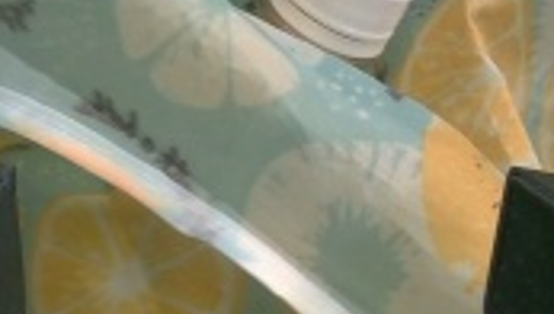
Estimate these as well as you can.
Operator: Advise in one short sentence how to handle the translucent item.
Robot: Pinch it gently by its raised edge and lift slowly, since it looks thin and flexible.
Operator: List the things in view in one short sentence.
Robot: There is a translucent, shiny-edged sheet or bag, part of a white rounded object, a fruit-patterned surface, and dark gripper parts at the sides.
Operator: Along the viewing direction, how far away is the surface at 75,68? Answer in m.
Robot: 0.131 meters.
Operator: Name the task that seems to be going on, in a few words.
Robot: Possibly handling a translucent bag or sheet
